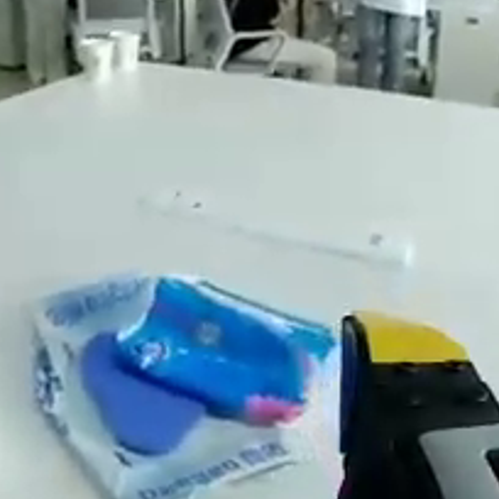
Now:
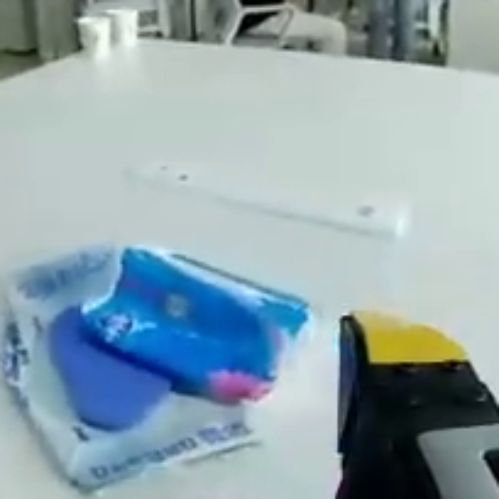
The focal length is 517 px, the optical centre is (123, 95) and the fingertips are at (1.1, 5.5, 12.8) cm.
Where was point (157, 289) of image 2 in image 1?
[189, 317]
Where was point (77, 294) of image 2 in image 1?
[106, 321]
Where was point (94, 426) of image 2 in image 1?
[133, 451]
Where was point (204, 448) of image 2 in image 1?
[246, 469]
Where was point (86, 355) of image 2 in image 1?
[120, 381]
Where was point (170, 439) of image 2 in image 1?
[211, 461]
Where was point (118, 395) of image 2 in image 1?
[155, 419]
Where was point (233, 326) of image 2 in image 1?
[263, 352]
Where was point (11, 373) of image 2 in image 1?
[44, 399]
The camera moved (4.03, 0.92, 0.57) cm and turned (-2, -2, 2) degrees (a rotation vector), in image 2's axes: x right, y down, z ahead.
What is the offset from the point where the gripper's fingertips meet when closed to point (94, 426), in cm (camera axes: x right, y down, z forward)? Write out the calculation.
In image 1: (133, 451)
Lens distortion: too large to triangulate
Depth ≈ 25.6 cm
Right of the camera ≈ -1.7 cm
Down from the camera ≈ 19.3 cm
From the fingertips = (right, down, depth) − fingertips = (-1.7, 19.3, 25.6) − (1.1, 5.5, 12.8) = (-2.8, 13.8, 12.8) cm
Would closing now pinch that exact spot? no
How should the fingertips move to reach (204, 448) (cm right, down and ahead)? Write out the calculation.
In image 1: (246, 469)
Lens distortion: too large to triangulate
Depth ≈ 22.2 cm
Right of the camera ≈ 4.2 cm
Down from the camera ≈ 18.5 cm
From the fingertips = (right, down, depth) − fingertips = (4.2, 18.5, 22.2) − (1.1, 5.5, 12.8) = (3.1, 13.0, 9.4) cm
Would closing now pinch that exact spot? no
